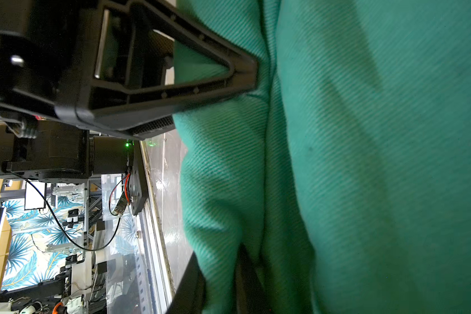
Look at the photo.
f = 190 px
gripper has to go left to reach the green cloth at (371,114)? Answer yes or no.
No

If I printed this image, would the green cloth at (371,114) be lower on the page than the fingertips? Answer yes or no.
No

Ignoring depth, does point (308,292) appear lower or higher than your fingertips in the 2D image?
Lower

